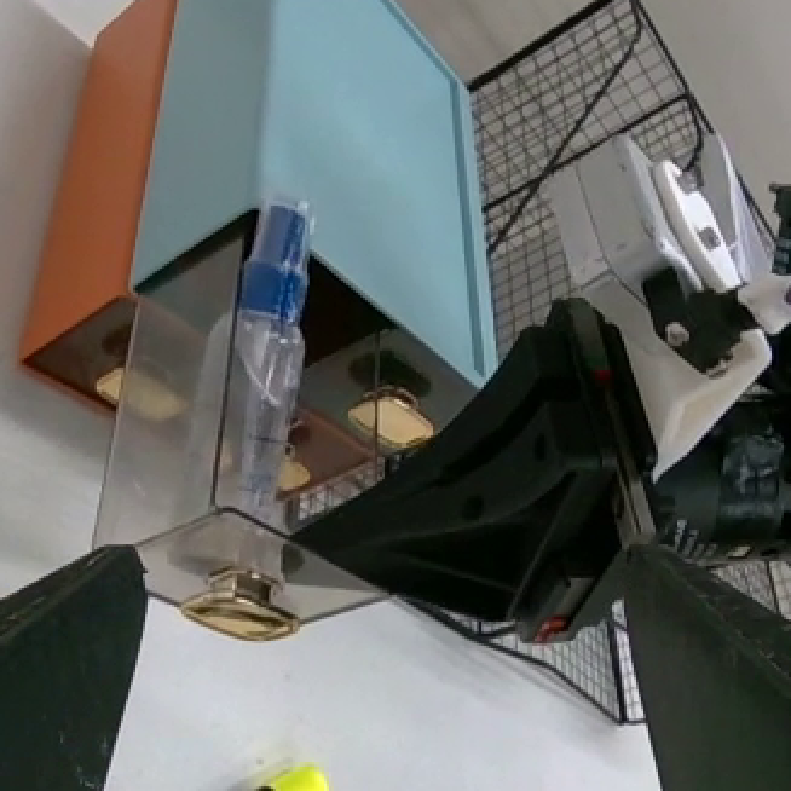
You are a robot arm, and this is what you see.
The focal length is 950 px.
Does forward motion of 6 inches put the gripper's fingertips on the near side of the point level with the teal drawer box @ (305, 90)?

Yes

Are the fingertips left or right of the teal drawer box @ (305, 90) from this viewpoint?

right

